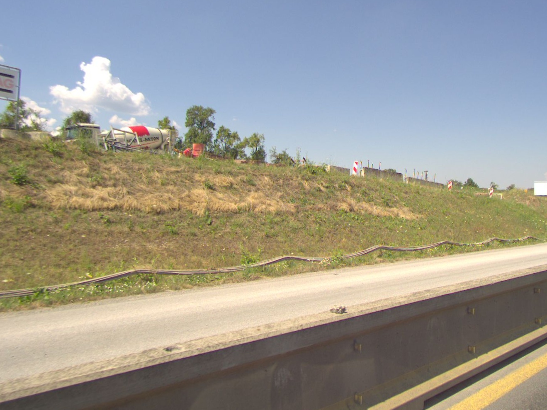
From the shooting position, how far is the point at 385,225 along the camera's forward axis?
18.3m

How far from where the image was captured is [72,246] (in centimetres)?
1070

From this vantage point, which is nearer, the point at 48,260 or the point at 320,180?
the point at 48,260

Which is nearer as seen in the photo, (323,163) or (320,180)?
(320,180)

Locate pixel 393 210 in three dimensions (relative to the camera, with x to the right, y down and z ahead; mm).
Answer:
(6287, 260, 21080)

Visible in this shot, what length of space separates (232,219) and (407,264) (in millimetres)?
6479

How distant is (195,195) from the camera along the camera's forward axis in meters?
15.2

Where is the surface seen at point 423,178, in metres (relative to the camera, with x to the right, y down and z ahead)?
(11.11, -1.93, 29.73)

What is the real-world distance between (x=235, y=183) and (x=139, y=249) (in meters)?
6.88

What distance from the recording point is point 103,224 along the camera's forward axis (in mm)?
11977

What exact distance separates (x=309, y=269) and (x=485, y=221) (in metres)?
18.9

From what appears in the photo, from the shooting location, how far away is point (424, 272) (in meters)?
9.24

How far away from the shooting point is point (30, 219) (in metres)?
11.2

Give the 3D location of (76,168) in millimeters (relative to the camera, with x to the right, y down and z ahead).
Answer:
(-6511, -1176, 14209)

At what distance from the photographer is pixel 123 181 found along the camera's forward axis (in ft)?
47.6

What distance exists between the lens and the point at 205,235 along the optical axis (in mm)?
13167

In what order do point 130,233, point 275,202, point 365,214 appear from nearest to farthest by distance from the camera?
point 130,233, point 275,202, point 365,214

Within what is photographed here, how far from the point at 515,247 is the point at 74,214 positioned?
597 inches

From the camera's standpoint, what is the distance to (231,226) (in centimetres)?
1403

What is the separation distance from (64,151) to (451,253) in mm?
13866

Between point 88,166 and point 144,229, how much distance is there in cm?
390

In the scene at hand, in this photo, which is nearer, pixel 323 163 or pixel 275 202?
pixel 275 202

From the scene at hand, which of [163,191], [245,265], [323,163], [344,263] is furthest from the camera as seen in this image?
[323,163]
